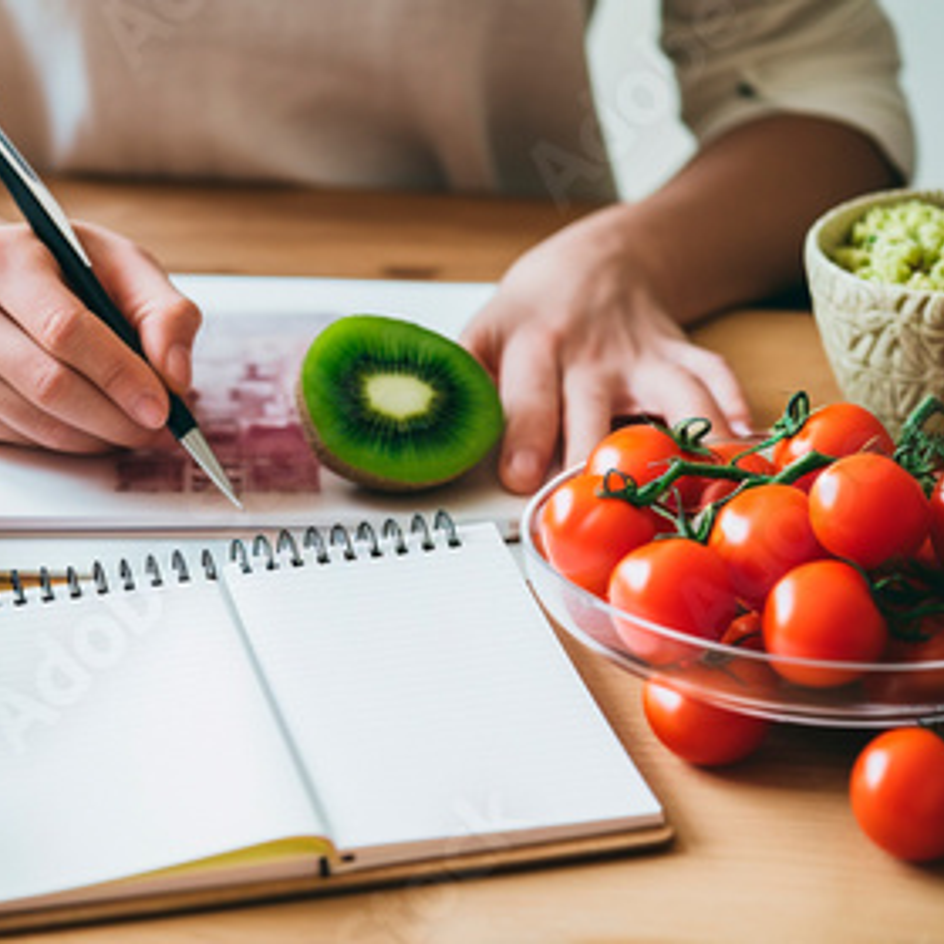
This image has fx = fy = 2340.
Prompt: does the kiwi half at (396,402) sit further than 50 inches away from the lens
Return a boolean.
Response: False

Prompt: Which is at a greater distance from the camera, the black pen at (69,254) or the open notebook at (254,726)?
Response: black pen

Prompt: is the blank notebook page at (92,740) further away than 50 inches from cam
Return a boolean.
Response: False

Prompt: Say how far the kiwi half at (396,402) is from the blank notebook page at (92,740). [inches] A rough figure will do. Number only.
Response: 7

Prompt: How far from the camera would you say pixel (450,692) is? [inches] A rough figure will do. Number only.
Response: 25

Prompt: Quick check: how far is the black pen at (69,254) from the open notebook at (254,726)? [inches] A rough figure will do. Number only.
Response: 8

